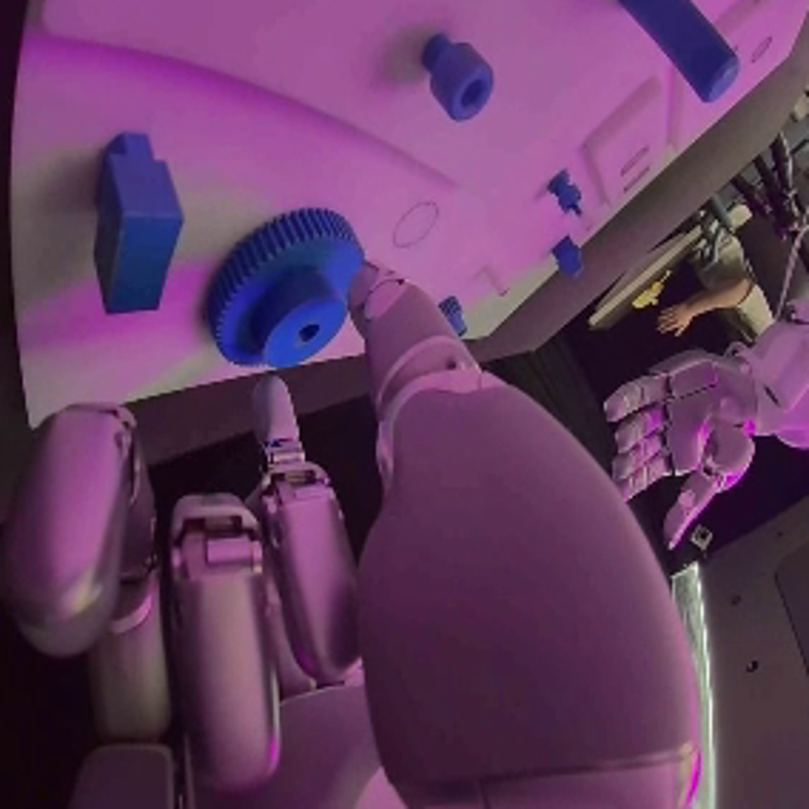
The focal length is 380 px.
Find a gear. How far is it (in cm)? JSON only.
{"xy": [289, 289], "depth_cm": 11.4}
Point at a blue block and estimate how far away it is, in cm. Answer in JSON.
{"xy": [138, 220], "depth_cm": 5.3}
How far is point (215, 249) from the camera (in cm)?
10.2
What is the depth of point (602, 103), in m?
0.14
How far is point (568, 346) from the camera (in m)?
2.17
